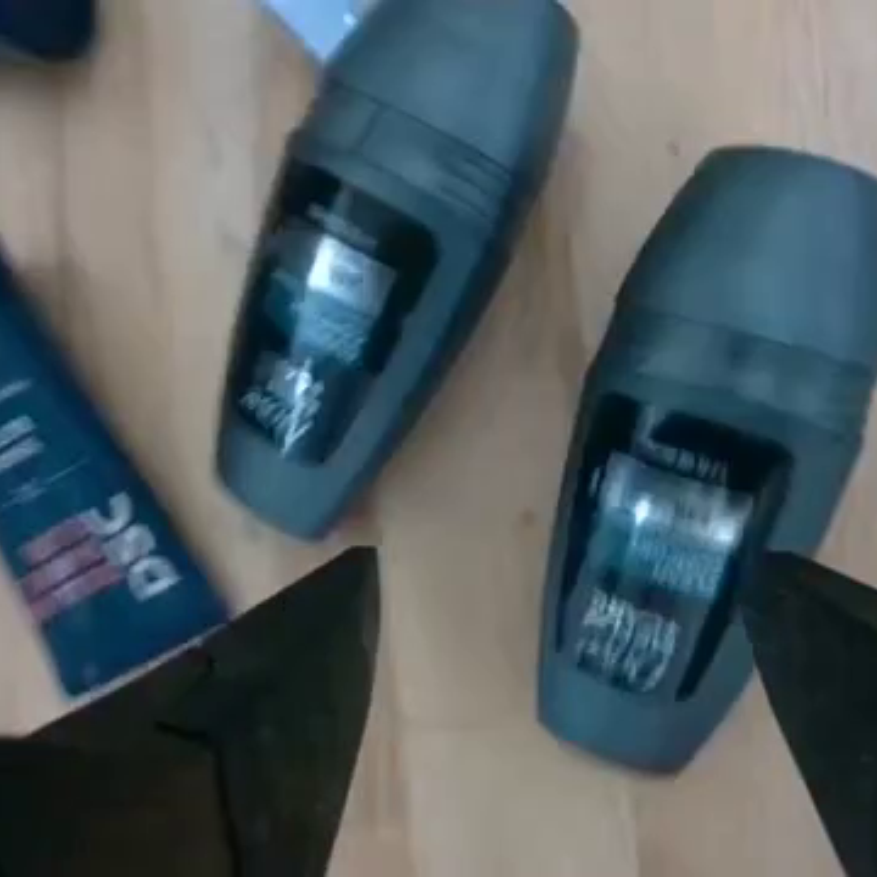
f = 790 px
Is the gripper currently to the right of the dark tube near (120, 598), so that it must move left? -> Yes.
Find the gripper displacement, left-right and up-down in the camera view, that aligns it with the black oval roll-on deodorant near (741, 354). No need to be exact. -> That's 3 cm to the right and 3 cm up.
Please report the up or down distance, in the wrist camera image, between the gripper's pointing line and the dark tube near (120, 598). No need to be exact. -> Just 4 cm down.
In the approach direction, what's the distance between the fingertips and the black oval roll-on deodorant near (741, 354)? No need to be exact. -> 2 cm more.
